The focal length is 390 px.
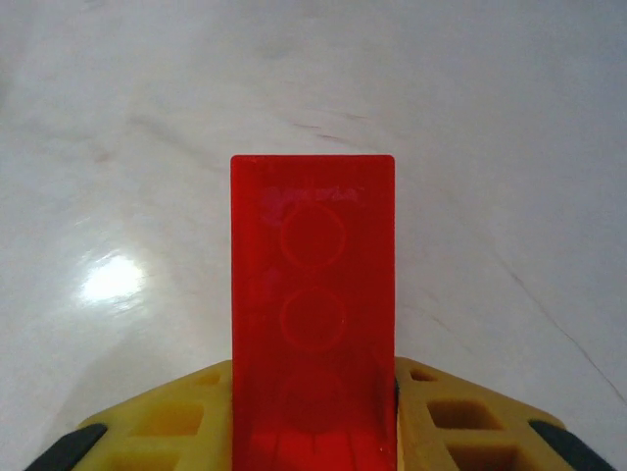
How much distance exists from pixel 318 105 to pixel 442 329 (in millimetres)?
85

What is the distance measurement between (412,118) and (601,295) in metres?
0.084

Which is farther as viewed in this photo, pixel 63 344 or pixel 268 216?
pixel 63 344

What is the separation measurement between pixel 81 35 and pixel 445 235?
0.470 ft

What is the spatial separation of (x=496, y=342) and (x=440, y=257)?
0.034 metres

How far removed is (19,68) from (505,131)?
16.9 cm

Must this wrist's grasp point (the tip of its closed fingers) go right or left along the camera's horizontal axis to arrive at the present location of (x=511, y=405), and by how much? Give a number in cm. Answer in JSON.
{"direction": "right", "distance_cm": 3.4}

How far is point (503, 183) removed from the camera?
126 millimetres

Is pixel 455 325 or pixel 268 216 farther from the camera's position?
pixel 455 325

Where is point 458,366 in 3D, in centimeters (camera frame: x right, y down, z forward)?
(5.0, 4.3, 12.8)

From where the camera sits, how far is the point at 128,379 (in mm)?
135

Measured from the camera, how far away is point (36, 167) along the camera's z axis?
0.136 meters

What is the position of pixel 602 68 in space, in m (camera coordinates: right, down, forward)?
(0.095, -0.054, 0.123)

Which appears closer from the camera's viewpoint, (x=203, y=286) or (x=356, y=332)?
(x=356, y=332)

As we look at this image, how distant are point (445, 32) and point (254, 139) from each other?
0.237 ft

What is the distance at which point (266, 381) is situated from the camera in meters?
0.072

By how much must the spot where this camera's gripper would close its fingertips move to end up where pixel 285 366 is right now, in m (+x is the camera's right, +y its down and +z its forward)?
(-0.006, -0.011, -0.021)

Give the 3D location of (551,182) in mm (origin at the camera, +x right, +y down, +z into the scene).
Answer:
(79, -18, 125)

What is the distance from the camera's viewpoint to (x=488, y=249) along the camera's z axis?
0.126m

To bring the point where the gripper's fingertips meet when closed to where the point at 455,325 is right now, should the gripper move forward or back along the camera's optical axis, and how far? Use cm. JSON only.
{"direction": "forward", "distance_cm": 3.5}

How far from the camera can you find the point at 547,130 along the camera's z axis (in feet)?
0.408

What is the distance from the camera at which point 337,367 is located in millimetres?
72

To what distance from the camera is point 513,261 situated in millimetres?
126

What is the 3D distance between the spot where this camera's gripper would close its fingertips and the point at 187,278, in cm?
6.3

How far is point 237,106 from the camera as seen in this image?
0.429 feet
